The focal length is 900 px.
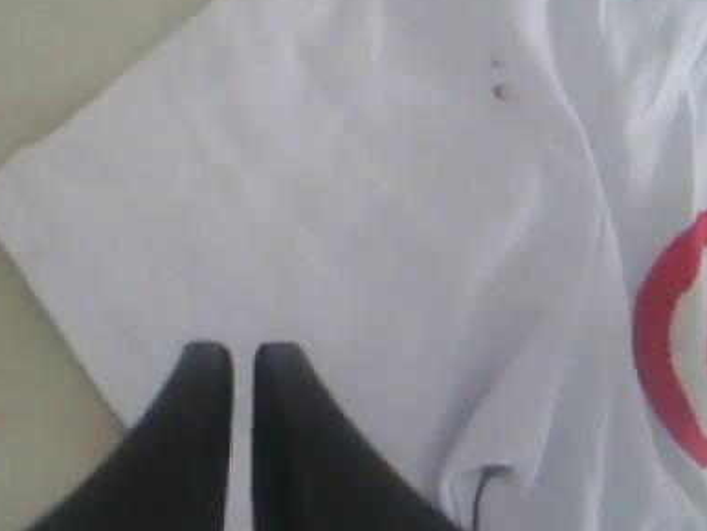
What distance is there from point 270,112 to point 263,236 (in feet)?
0.11

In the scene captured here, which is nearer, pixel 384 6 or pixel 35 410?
pixel 35 410

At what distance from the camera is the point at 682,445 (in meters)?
0.33

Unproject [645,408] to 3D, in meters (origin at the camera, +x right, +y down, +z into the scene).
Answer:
(0.096, 0.047, 0.317)

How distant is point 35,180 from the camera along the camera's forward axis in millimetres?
198

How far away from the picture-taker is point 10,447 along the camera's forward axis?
7.61 inches

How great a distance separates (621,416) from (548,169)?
0.08 m

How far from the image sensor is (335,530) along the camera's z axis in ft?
0.26

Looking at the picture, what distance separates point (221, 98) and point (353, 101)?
4.2 cm

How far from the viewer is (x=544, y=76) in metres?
0.29

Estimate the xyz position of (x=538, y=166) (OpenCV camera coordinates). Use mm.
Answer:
(58, -32, 292)

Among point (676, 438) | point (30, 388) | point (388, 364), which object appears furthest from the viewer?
point (676, 438)

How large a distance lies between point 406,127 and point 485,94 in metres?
0.03

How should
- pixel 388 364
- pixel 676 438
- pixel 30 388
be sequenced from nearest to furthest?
pixel 30 388 → pixel 388 364 → pixel 676 438

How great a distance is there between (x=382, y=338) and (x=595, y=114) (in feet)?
0.37

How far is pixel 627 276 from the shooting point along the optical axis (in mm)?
316

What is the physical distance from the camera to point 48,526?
0.07m

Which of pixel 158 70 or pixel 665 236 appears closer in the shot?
pixel 158 70

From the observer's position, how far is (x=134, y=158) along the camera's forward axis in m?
0.21

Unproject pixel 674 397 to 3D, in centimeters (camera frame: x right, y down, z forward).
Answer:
(10.8, 4.4, 32.6)

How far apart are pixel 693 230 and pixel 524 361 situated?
0.296 feet

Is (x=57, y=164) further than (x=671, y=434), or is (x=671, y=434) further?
(x=671, y=434)

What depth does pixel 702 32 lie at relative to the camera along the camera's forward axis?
13.32 inches
